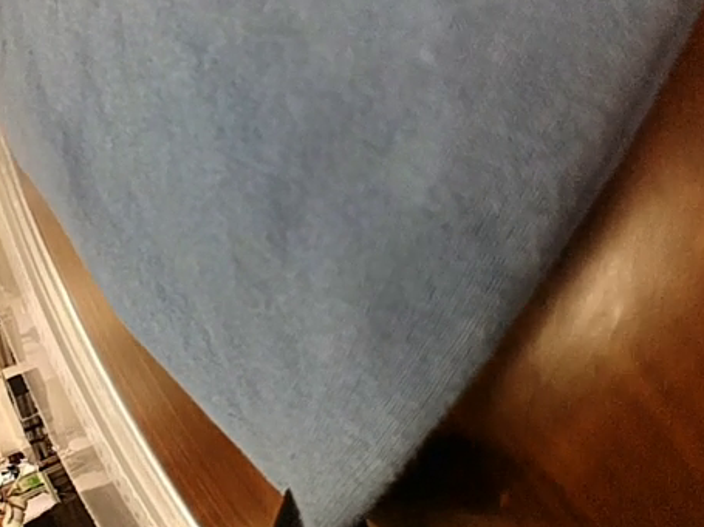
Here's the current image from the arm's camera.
Depth reading at the point at [195, 269] in cm? Digits only. -> 10.3
Depth of the point at [313, 410] from the viewer in cm? Digits only. -> 8.8
Estimate the true distance between the point at [110, 169] and the point at [517, 359]. Answer in cm. Digits only. -> 10.2
Tell me the depth offset from the point at [454, 445] to the point at [110, 169]. Answer in cm. Digits only. -> 4.2
Is the camera more than 5 cm away from the point at [222, 396]? Answer yes or no. -> Yes
What's the depth of the point at [423, 132] in this frame in cm? Digits only. -> 6.1
